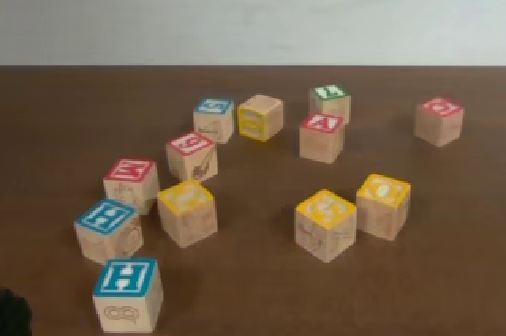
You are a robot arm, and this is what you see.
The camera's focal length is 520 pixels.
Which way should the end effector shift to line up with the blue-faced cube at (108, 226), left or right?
left
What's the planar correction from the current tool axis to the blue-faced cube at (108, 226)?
left by 11.4 centimeters, down by 13.1 centimeters
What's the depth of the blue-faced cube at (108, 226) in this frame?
33.6 centimeters
